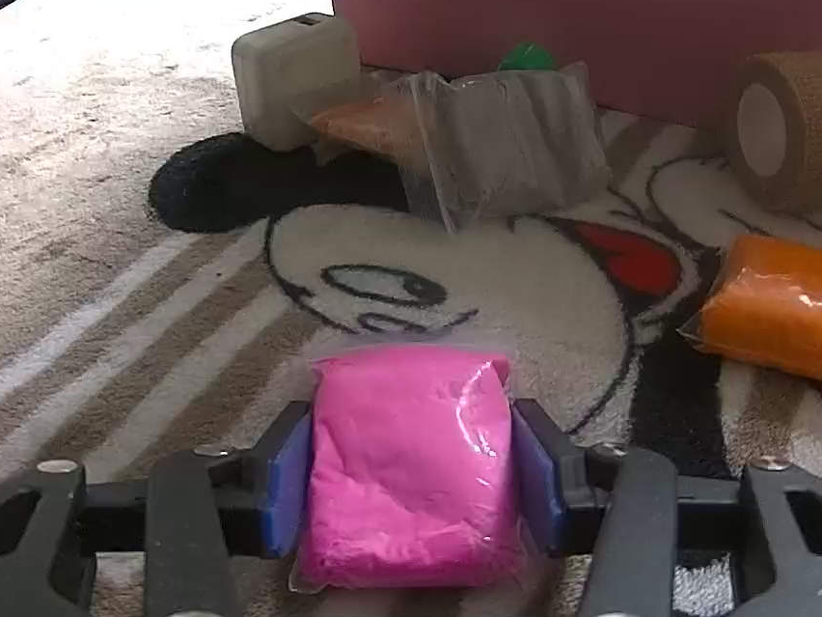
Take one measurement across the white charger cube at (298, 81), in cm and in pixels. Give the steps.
Physical size ≈ 4.6 cm
Edge pixels: (237, 93), (360, 70)
Size in pixels = √((360 − 237)² + (93 − 70)²) = 125 px
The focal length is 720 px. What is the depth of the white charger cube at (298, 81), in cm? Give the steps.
Distance from the camera = focal length × physical size ÷ size in pixels = 720 × 4.6 ÷ 125 = 26.5 cm
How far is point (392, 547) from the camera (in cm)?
10.5
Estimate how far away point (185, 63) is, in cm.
34.8
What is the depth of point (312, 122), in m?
0.24
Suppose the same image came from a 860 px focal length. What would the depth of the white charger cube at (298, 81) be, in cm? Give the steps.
Distance from the camera = focal length × physical size ÷ size in pixels = 860 × 4.6 ÷ 125 = 31.6 cm
